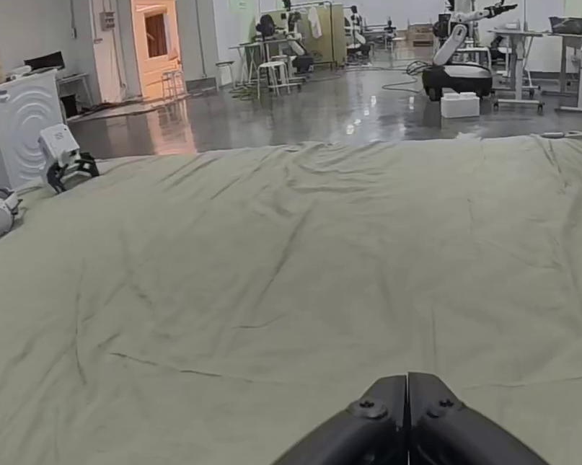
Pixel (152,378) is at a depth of 394 millimeters.
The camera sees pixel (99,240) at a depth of 718 millimeters.
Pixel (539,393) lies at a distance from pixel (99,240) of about 713 millimeters.
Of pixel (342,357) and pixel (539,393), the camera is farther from pixel (342,357).
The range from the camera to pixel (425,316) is 402 millimeters.
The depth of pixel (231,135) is 3868 millimeters.
